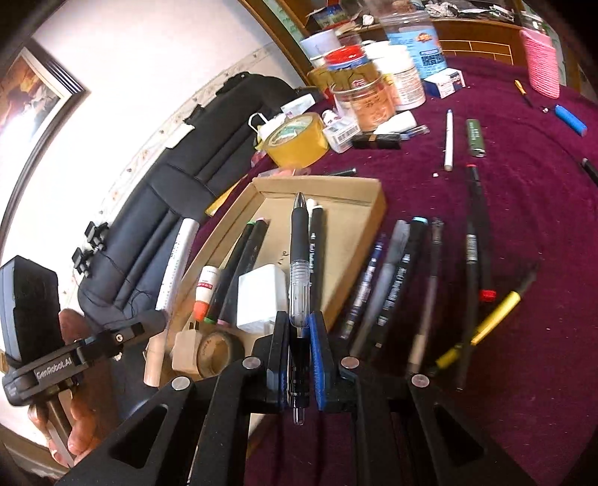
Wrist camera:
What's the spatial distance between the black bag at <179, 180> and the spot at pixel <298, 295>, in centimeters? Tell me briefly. Roughly 114.0 centimetres in a straight line.
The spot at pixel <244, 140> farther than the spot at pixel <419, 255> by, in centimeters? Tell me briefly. Roughly 95.1 centimetres farther from the camera.
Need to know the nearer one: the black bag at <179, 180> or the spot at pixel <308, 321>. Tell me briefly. Looks like the spot at pixel <308, 321>.
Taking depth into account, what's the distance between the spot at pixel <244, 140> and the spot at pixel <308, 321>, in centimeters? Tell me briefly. That's roughly 125.0 centimetres.
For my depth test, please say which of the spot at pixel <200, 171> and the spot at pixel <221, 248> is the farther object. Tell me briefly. It's the spot at pixel <200, 171>.
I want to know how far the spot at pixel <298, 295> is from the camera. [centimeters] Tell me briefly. 12.5 centimetres, roughly.
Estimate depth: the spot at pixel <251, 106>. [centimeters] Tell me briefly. 110.9 centimetres, roughly.
